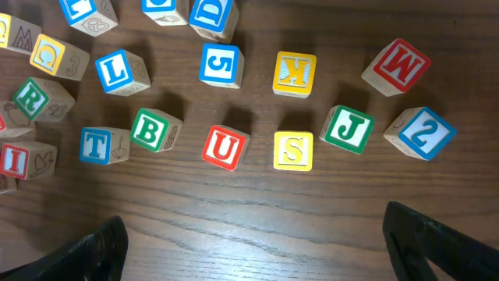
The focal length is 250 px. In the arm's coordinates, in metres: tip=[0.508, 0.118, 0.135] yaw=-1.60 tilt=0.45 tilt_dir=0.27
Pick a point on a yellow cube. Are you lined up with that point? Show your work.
Yellow cube: at (293, 143)
Spot straight below the gripper: (269, 177)
Offset right in the image ≈ 0.021 m
Offset up in the image ≈ 0.032 m
Image right, in the arm's axes = (cos(yaw), sin(yaw)) = (cos(-1.60), sin(-1.60)) = (-0.029, -1.000)
Image up, in the arm's axes = (-sin(yaw), cos(yaw)) = (1.000, -0.029)
Move = offset right × image right + offset up × image up = 0.021 × (-0.029, -1.000) + 0.032 × (1.000, -0.029) = (0.031, -0.022) m
Goal = tip + move = (0.508, 0.118) + (0.031, -0.022) = (0.539, 0.096) m
Length of the move = √(0.031² + (-0.022)²) = 0.038 m
Lined up (within 0.02 m)? 0.038 ≥ 0.02, so no
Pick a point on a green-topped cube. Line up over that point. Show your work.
Green-topped cube: at (347, 129)
Spot straight below the gripper: (269, 177)
Offset right in the image ≈ 0.061 m
Offset up in the image ≈ 0.043 m
Image right, in the arm's axes = (cos(yaw), sin(yaw)) = (cos(-1.60), sin(-1.60)) = (-0.029, -1.000)
Image up, in the arm's axes = (-sin(yaw), cos(yaw)) = (1.000, -0.029)
Move = offset right × image right + offset up × image up = 0.061 × (-0.029, -1.000) + 0.043 × (1.000, -0.029) = (0.041, -0.062) m
Goal = tip + move = (0.508, 0.118) + (0.041, -0.062) = (0.549, 0.056) m
Length of the move = √(0.041² + (-0.062)²) = 0.074 m
Lined up before the move (within 0.02 m)? 0.074 ≥ 0.02, so no
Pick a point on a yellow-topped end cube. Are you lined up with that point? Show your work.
Yellow-topped end cube: at (49, 50)
Spot straight below the gripper: (269, 177)
Offset right in the image ≈ -0.195 m
Offset up in the image ≈ 0.114 m
Image right, in the arm's axes = (cos(yaw), sin(yaw)) = (cos(-1.60), sin(-1.60)) = (-0.029, -1.000)
Image up, in the arm's axes = (-sin(yaw), cos(yaw)) = (1.000, -0.029)
Move = offset right × image right + offset up × image up = -0.195 × (-0.029, -1.000) + 0.114 × (1.000, -0.029) = (0.120, 0.192) m
Goal = tip + move = (0.508, 0.118) + (0.120, 0.192) = (0.628, 0.310) m
Length of the move = √(0.120² + 0.192²) = 0.226 m
Lined up (within 0.02 m)? 0.226 ≥ 0.02, so no
